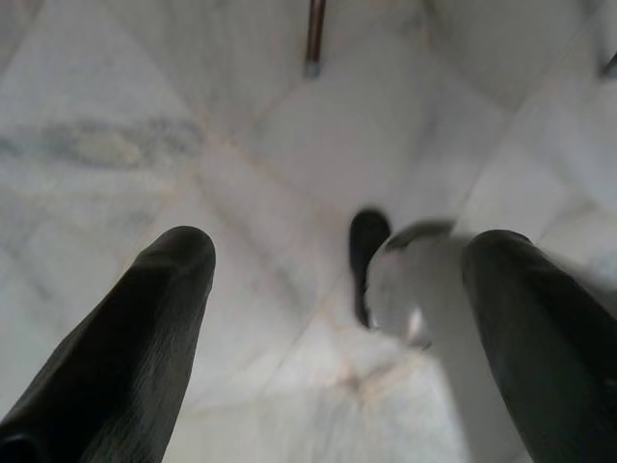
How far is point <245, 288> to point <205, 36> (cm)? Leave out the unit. 38.3
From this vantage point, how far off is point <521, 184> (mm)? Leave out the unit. 608
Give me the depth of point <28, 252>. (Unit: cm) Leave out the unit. 60.9
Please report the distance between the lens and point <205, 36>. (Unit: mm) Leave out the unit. 577
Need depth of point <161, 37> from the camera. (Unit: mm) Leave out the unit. 578
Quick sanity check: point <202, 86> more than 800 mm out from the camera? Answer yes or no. no
